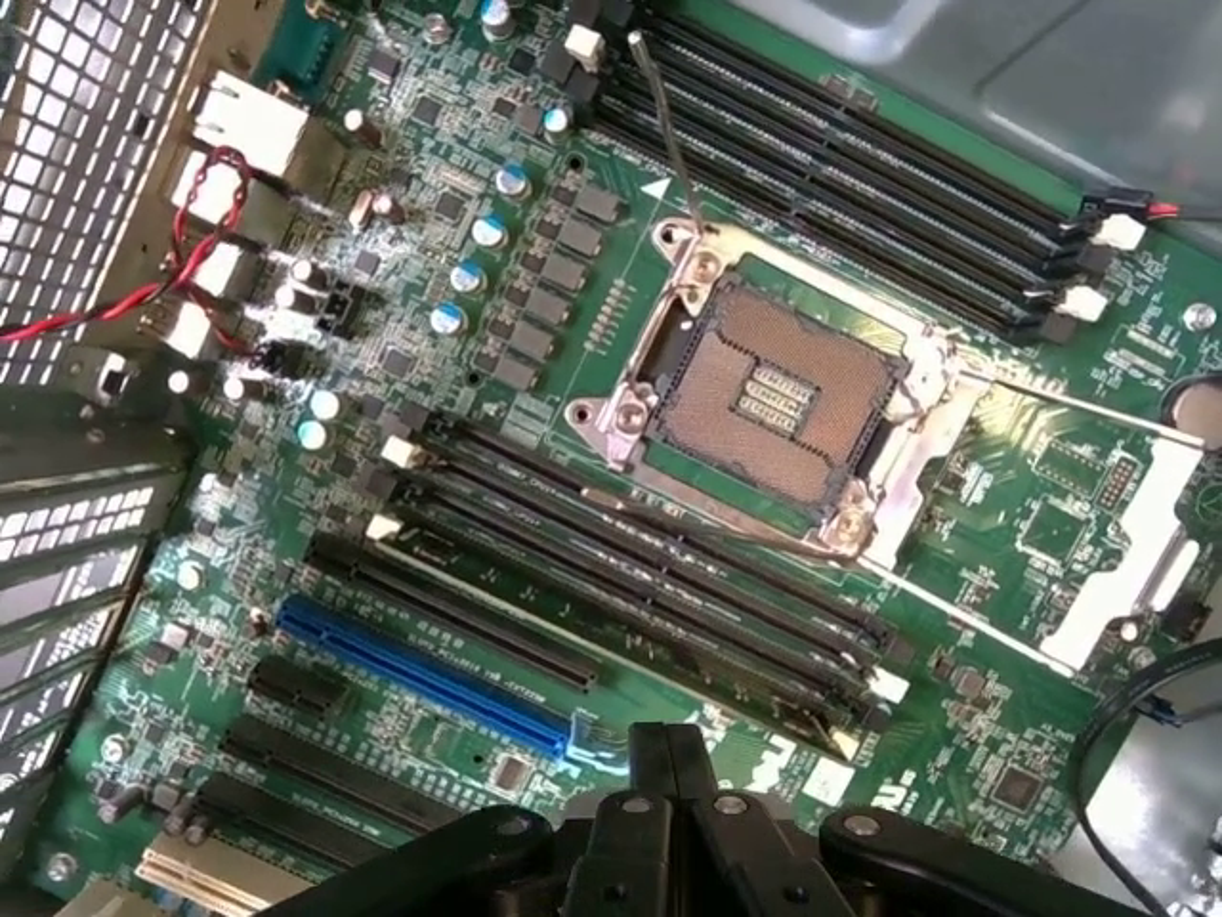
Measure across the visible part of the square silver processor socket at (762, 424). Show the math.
Actual span ≈ 7.7 cm
Edges: (716, 519), (837, 274)
Span in the image = √((837 − 716)² + (519 − 274)²) = 273 px
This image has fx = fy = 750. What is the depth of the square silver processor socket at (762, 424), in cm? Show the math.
Depth = focal length × actual span ÷ span in the image = 750 × 7.7 ÷ 273 = 21.2 cm
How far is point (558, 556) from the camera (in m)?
0.214
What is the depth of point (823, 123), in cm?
20.7
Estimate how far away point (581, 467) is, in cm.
21.7
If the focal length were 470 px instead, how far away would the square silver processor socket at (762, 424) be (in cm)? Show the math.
Depth = focal length × actual span ÷ span in the image = 470 × 7.7 ÷ 273 = 13.3 cm
